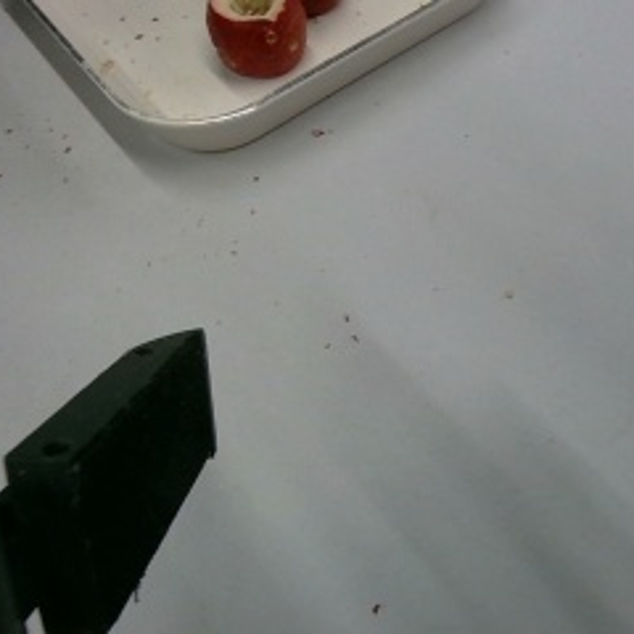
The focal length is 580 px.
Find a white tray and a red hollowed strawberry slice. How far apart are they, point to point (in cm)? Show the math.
White tray: at (136, 43), depth ~ 19.4 cm
Red hollowed strawberry slice: at (257, 27), depth ~ 17.1 cm
Difference across the image ~ 4.8 cm
Depth difference = 19.4 - 17.1 = 2.3 cm
Straight-line distance = sqrt(difference across the image**2 + depth difference**2) = sqrt(4.8**2 + 2.3**2) = 5.3 cm
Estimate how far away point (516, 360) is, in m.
0.148
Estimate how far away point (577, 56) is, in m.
0.198
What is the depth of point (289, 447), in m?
0.138
